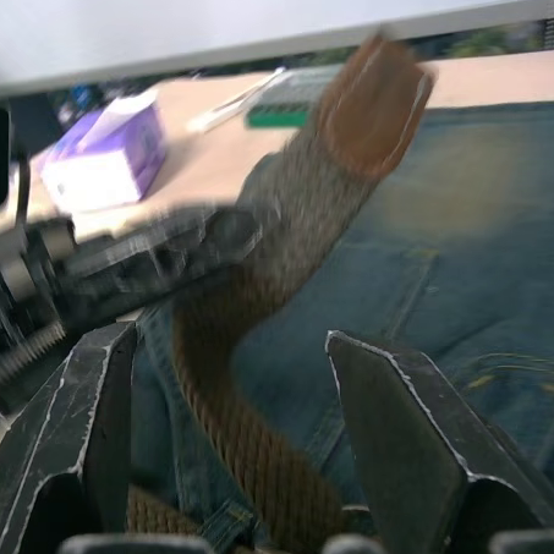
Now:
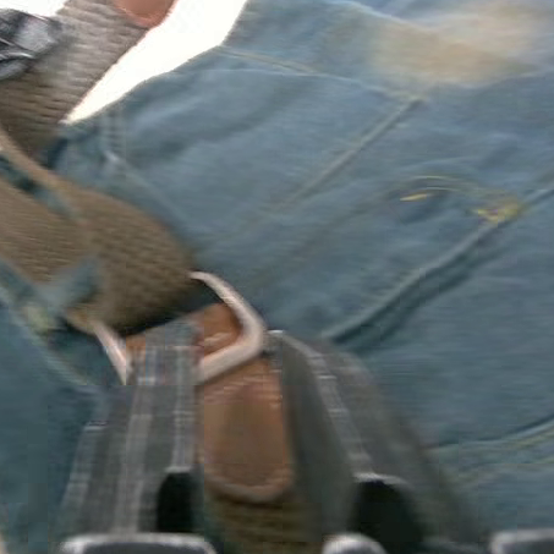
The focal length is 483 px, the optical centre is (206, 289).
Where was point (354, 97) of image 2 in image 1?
[376, 264]
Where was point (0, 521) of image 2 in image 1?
out of view
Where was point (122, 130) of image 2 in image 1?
hidden
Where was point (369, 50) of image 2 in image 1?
[373, 208]
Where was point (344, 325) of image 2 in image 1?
hidden
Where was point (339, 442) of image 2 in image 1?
on the gripper
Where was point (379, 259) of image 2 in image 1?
hidden
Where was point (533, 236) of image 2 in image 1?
out of view
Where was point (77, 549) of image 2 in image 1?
on the gripper
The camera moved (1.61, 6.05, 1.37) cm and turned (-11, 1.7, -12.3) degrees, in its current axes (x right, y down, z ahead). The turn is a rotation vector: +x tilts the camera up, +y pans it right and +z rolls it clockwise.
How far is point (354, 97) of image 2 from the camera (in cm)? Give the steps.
In image 1: (376, 264)
Lens distortion: small
With the camera's turn undone = (376, 264) rotated by (11, -1.7, 12.3) degrees = (375, 207)
Disparity in y = 207 - 97 = 110 px
Pixels from centre = 207 - 289 = -82 px
Depth = (focal length * move down - pixels from centre * move ahead) / disparity = (483 * 6.05 - (-82) * 1.37) / 110 = (2922.15 - (-112.34)) / 110 = 3034.49 / 110 = 27.6 cm
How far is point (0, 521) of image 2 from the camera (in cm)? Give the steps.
In image 1: out of view, so can't triangulate
Depth ~ 13.8 cm
